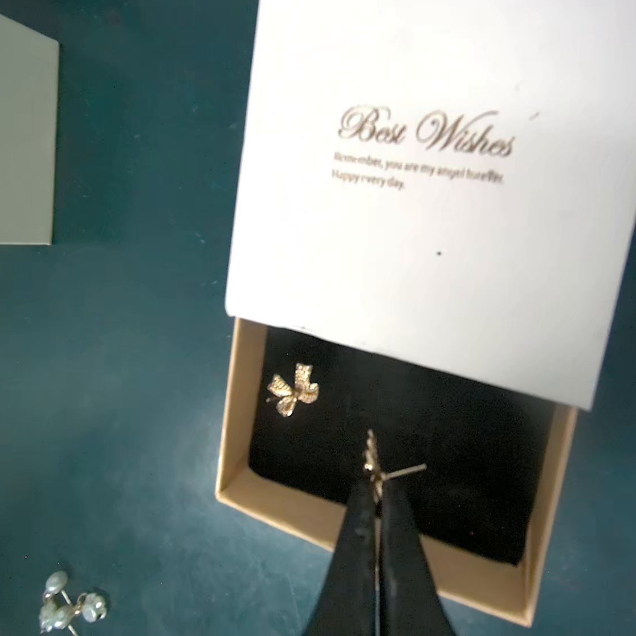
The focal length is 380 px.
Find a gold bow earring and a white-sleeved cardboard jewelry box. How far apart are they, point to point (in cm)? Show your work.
Gold bow earring: pixel (304, 392), depth ≈ 11.9 cm
White-sleeved cardboard jewelry box: pixel (459, 84), depth ≈ 8.8 cm
Offset in the image plane ≈ 8.4 cm
Depth offset = 11.9 − 8.8 = 3.1 cm
Total distance = √(offset in the image plane² + depth offset²) = √(8.4² + 3.1²) = 9.0 cm
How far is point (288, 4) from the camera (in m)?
0.097
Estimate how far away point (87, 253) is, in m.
0.171
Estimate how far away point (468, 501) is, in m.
0.107
